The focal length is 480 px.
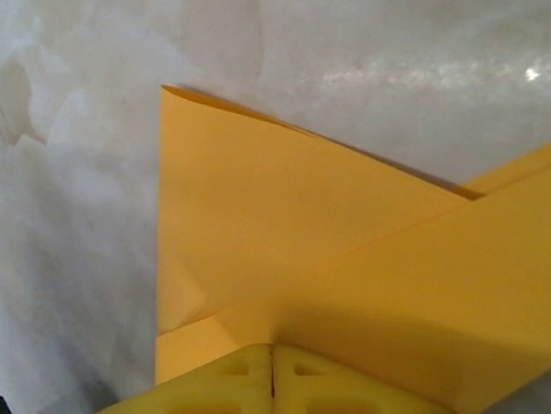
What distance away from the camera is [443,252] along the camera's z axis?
0.07m

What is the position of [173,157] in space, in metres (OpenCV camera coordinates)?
(-0.021, -0.010, 0.099)

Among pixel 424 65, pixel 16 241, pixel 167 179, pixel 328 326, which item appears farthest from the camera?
pixel 16 241

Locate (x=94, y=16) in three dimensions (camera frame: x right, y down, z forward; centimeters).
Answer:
(-4.2, -4.4, 10.8)

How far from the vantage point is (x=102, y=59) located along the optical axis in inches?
4.35

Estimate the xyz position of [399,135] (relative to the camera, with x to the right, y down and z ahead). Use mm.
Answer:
(17, -10, 65)

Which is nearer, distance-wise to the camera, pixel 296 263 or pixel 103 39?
pixel 296 263

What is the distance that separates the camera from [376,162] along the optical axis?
0.07 metres

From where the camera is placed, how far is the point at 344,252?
0.08m

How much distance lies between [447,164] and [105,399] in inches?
5.73

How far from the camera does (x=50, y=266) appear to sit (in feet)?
0.55

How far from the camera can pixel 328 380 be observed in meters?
0.08

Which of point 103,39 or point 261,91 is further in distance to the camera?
point 103,39

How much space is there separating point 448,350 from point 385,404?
0.039 feet

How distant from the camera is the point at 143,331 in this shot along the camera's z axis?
0.13m

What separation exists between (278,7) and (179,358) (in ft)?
0.27

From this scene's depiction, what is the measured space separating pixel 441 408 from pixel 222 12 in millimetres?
71

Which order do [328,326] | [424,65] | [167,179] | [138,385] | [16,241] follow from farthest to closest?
[16,241] → [138,385] → [167,179] → [328,326] → [424,65]

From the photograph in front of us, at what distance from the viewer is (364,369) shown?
0.08 m

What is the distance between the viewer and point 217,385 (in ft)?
0.24

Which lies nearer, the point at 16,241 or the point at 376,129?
the point at 376,129

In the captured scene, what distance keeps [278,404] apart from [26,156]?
0.425ft

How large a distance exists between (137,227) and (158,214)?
0.01 meters
